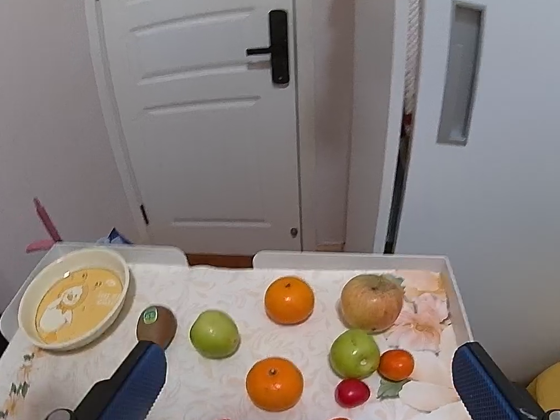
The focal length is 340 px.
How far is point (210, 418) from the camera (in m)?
0.310
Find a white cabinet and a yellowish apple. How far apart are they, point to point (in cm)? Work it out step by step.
White cabinet: pixel (556, 93), depth ≈ 34.4 cm
Yellowish apple: pixel (371, 302), depth ≈ 35.9 cm
Difference across the image ≈ 39.0 cm
Depth difference = 35.9 - 34.4 = 1.5 cm
Total distance = √(difference across the image² + depth difference²) = √(39.0² + 1.5²) = 39.0 cm
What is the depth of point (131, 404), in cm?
8.1
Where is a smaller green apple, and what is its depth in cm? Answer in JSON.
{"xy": [355, 353], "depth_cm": 32.5}
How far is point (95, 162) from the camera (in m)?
1.140
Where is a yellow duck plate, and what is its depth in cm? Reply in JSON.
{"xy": [76, 298], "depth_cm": 42.6}
